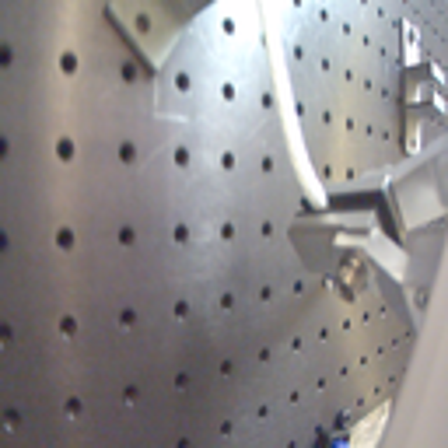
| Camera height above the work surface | 134 mm |
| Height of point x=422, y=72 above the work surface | 18 mm |
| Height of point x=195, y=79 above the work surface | 0 mm |
